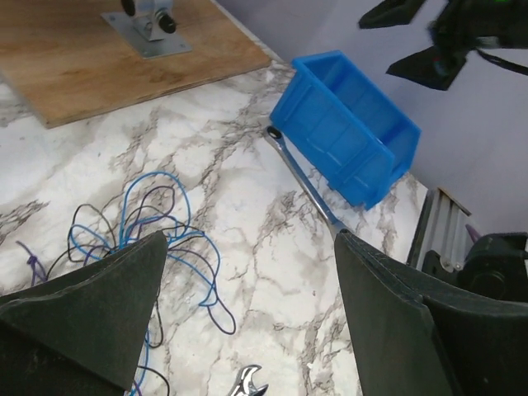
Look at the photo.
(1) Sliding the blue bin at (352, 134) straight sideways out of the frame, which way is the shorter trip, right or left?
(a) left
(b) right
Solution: (b)
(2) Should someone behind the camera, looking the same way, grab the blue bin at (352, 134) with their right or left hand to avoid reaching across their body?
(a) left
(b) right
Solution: (b)
